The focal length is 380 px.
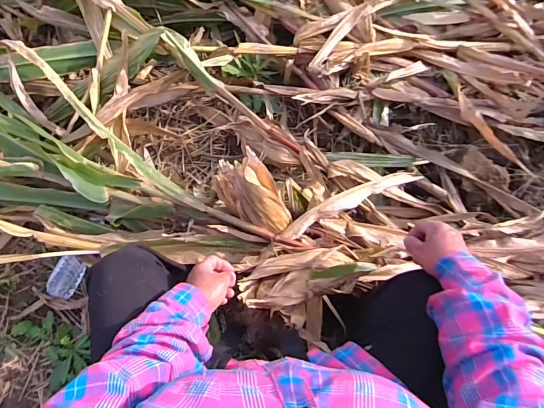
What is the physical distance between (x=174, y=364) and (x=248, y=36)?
89.7 centimetres

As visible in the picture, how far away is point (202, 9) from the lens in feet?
3.467

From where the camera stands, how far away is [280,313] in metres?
0.627

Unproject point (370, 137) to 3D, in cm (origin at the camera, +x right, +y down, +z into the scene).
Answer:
(25.2, -17.1, 101.1)

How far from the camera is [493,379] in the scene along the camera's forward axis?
415mm

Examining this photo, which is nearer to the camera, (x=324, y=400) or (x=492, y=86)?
(x=324, y=400)

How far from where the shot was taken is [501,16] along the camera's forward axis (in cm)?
110.3

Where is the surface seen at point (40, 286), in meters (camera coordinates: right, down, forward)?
(-0.559, 0.200, 0.884)

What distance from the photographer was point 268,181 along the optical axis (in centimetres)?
72.2

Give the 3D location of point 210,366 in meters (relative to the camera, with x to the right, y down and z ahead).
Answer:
(-0.083, 0.218, 0.510)

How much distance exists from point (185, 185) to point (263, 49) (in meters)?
0.407

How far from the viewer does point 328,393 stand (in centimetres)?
33.5

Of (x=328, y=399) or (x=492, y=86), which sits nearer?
(x=328, y=399)

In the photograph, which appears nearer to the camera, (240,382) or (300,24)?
(240,382)

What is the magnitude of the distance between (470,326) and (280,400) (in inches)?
9.94

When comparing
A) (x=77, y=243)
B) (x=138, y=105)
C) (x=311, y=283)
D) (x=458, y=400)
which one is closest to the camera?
(x=458, y=400)

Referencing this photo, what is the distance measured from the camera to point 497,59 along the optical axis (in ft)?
3.475

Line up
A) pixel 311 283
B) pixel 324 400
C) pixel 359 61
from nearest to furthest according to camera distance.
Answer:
1. pixel 324 400
2. pixel 311 283
3. pixel 359 61

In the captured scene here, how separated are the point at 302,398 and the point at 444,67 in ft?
3.327

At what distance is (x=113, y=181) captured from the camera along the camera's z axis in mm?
761

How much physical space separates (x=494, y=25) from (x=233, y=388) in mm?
1209

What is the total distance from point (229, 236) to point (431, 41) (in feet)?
2.558

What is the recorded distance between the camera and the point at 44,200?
814 millimetres
